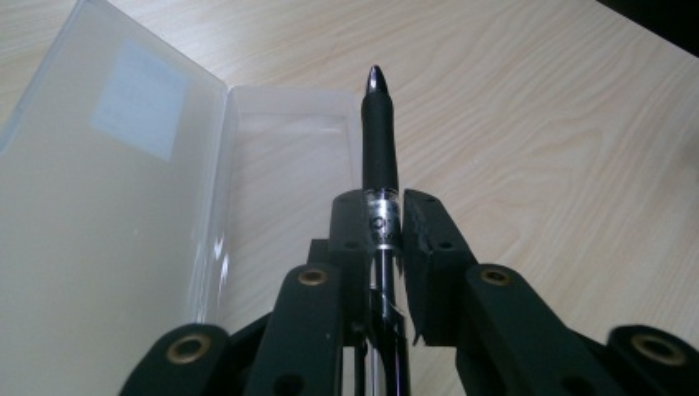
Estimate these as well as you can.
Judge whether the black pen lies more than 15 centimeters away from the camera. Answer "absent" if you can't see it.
No.

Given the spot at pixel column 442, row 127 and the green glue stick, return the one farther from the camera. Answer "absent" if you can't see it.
absent

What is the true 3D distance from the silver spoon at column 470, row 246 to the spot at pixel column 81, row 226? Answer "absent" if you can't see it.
absent

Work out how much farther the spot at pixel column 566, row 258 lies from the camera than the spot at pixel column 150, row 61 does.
Around 3 centimeters.

